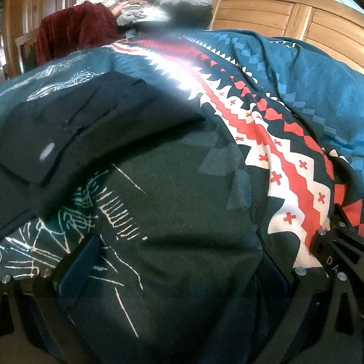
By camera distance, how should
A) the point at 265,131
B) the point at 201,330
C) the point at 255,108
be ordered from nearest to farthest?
1. the point at 201,330
2. the point at 265,131
3. the point at 255,108

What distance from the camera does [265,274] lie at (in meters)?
0.074

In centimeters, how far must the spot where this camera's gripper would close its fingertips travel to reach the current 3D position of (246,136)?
9.5

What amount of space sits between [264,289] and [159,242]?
6.5 centimetres

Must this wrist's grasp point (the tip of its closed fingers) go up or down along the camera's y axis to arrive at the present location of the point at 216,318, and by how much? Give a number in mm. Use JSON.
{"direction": "down", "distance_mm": 30}

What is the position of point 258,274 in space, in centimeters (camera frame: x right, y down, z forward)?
(4.3, 5.1, 8.0)

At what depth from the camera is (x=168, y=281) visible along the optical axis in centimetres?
8.0

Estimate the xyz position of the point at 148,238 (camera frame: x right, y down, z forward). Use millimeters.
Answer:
(-18, 31, 91)

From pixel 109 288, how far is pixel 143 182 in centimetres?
6.9

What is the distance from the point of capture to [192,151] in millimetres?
124

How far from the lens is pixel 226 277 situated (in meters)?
0.079

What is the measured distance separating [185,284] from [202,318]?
21 millimetres

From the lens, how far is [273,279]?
0.067m

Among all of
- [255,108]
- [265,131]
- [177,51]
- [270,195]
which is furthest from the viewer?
[177,51]

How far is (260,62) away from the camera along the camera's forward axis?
232 mm

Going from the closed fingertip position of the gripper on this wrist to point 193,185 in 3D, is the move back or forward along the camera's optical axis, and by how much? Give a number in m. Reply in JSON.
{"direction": "back", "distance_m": 0.022}

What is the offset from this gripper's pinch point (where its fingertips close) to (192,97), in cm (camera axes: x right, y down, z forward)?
(1.8, -13.0, 4.3)

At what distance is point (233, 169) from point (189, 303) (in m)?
0.084

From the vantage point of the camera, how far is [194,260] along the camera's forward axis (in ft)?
0.277

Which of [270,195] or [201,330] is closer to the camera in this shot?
[201,330]

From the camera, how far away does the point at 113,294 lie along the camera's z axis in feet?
0.247

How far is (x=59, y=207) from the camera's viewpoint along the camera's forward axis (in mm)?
89

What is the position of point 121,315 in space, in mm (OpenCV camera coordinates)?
(-32, 71, 68)

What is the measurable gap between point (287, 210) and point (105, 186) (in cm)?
12.1

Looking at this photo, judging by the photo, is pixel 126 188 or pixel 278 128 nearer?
pixel 126 188

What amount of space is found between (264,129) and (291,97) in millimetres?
136

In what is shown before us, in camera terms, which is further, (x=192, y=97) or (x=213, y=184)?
(x=192, y=97)
